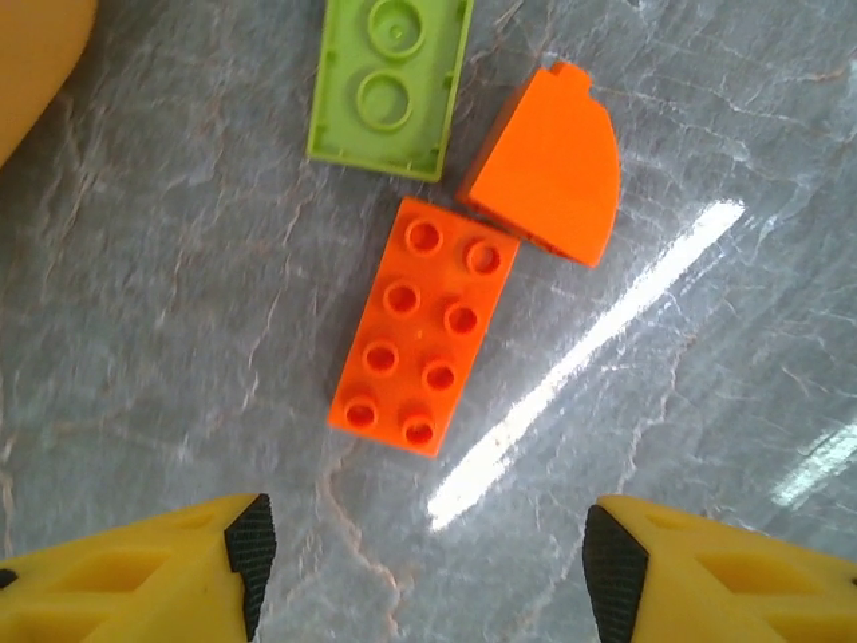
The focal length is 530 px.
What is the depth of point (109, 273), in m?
0.138
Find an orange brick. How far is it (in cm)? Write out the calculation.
Location: (445, 268)
Edges: (382, 441), (462, 218)
Span in pixels = sqrt((462 - 382)^2 + (441 - 218)^2) = 237 px
True span ≈ 6.2 cm
Depth = focal length * true span / span in pixels = 530 * 6.2 / 237 = 13.9 cm
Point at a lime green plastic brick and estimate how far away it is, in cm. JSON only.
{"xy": [391, 52], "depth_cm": 11.8}
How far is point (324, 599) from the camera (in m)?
0.163
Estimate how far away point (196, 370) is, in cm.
14.5
